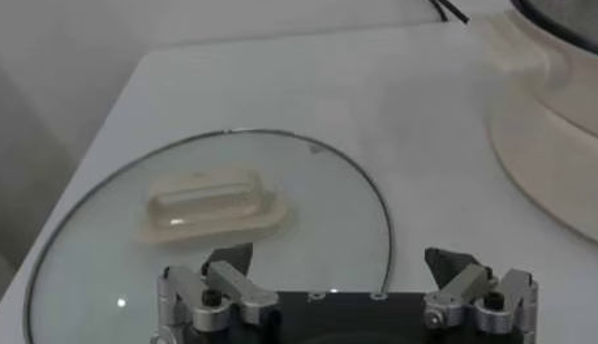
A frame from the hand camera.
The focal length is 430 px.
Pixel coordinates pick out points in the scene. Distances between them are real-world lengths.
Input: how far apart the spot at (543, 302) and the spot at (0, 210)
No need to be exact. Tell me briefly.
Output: Looks like 92 cm.
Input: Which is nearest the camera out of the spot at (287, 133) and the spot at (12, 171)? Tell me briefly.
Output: Going with the spot at (287, 133).
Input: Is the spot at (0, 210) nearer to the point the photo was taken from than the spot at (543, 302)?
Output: No
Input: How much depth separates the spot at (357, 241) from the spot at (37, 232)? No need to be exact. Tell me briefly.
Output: Looks like 55 cm.
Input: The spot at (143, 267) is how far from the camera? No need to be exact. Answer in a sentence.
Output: The spot at (143, 267) sits about 34 cm away.
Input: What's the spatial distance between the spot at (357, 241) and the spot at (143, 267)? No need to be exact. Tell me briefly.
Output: 17 cm
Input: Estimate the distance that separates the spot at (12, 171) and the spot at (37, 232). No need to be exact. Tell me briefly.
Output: Around 17 cm.
